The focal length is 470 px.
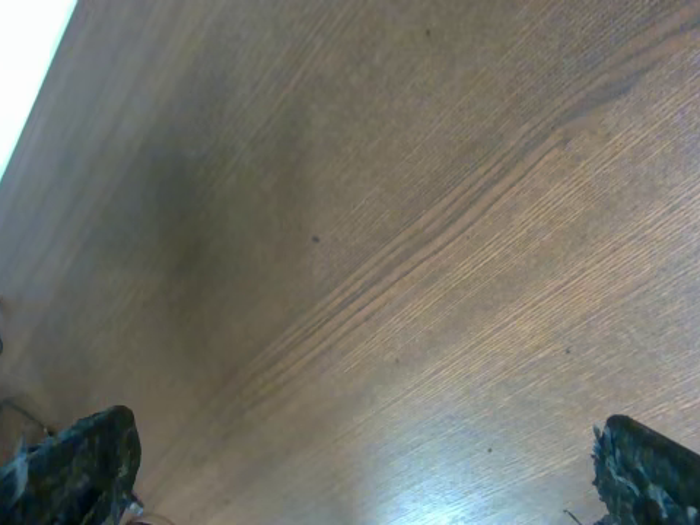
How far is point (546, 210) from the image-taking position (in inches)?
12.28

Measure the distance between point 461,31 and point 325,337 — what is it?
0.262m

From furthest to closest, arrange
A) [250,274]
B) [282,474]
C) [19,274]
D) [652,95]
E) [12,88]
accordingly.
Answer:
[19,274]
[12,88]
[282,474]
[250,274]
[652,95]

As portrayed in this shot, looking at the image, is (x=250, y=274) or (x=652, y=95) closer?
(x=652, y=95)

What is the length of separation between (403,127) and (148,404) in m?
0.424

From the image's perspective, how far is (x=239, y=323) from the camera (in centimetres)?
45.8

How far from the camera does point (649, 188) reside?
0.924 feet

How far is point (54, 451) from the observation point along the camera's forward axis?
73mm

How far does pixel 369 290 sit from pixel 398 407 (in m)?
0.102

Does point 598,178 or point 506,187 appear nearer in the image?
point 598,178

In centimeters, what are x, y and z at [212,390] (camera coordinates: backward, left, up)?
(-49.3, 14.1, -13.1)

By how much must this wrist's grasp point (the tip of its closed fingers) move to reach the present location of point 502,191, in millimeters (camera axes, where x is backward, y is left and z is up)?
(-228, -101, 84)

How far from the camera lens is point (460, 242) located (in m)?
0.344

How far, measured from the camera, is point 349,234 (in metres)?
0.385

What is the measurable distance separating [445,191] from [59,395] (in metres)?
0.576

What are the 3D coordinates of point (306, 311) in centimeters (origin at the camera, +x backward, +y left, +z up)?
(-41.9, 3.7, -4.3)

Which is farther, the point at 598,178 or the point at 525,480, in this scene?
the point at 525,480

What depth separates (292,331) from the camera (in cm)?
43.1

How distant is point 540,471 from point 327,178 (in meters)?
0.279

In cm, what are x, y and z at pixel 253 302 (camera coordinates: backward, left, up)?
(-44.6, 9.0, -3.7)

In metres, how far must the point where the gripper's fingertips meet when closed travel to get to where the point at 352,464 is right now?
0.365

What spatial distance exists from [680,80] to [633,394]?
199 mm

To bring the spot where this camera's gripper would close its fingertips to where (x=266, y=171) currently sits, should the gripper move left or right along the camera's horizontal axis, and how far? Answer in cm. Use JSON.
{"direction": "left", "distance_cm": 7.6}

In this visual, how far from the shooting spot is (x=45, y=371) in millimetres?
632

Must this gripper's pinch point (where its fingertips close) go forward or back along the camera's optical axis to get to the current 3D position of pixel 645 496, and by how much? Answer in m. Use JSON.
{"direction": "back", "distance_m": 0.018}

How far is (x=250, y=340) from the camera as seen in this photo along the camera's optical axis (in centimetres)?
45.7

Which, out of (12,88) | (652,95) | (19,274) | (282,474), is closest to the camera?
(652,95)
